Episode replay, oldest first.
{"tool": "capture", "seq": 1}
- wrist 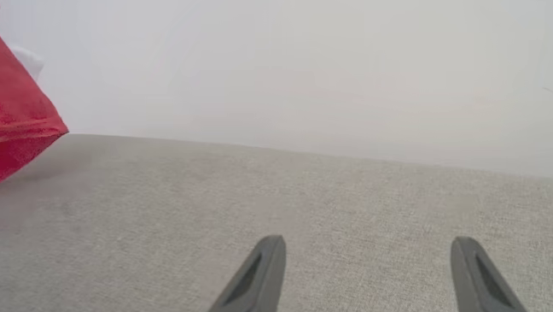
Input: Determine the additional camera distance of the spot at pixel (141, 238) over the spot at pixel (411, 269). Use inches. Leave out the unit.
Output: 3.4
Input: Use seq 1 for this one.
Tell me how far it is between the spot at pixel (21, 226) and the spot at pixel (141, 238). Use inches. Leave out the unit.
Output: 4.5
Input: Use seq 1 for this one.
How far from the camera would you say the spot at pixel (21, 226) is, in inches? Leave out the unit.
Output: 14.5
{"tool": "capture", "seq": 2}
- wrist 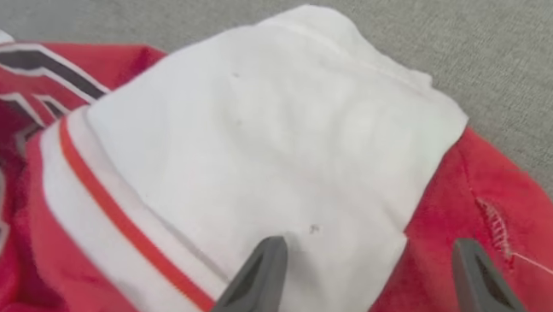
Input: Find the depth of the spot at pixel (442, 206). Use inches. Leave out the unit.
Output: 4.7
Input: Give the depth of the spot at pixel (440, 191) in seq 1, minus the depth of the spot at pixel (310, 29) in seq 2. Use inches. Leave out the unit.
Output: 6.5
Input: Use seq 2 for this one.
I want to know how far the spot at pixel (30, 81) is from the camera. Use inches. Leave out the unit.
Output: 5.5
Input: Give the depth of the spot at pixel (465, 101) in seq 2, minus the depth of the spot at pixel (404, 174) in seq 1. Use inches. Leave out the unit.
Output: -7.0
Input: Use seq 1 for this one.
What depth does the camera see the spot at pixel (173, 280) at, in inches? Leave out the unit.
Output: 10.6
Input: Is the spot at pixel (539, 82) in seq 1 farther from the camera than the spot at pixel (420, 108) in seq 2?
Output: yes
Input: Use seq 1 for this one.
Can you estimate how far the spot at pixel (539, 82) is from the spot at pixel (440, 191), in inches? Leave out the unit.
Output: 9.5
